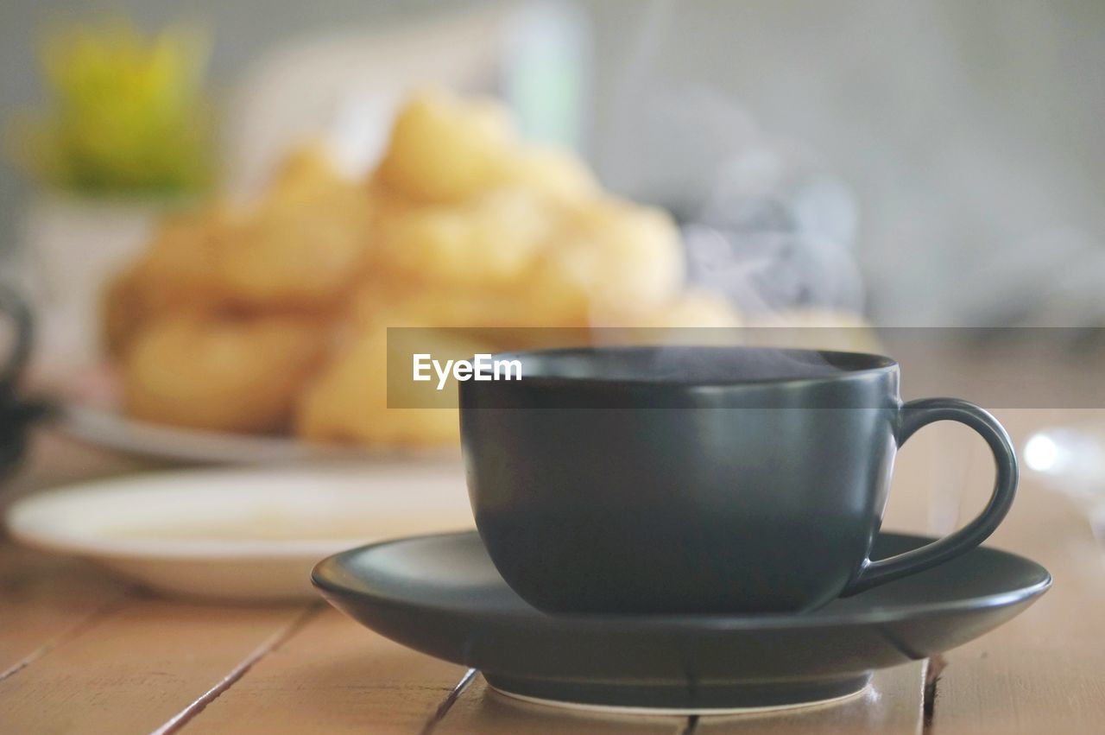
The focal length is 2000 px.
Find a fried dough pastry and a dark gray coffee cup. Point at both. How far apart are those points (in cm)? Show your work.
Fried dough pastry: pixel (221, 371), depth ≈ 77.1 cm
Dark gray coffee cup: pixel (698, 475), depth ≈ 39.0 cm
Difference across the image ≈ 15.8 cm
Depth difference = 77.1 − 39.0 = 38.1 cm
Straight-line distance = √(difference across the image² + depth difference²) = √(15.8² + 38.1²) = 41.2 cm
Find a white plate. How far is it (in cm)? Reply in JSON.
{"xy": [239, 524], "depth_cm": 57.3}
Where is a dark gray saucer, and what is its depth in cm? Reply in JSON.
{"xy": [672, 648], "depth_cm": 36.8}
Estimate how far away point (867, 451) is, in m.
0.40
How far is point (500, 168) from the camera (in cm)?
80.5
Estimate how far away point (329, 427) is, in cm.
73.1
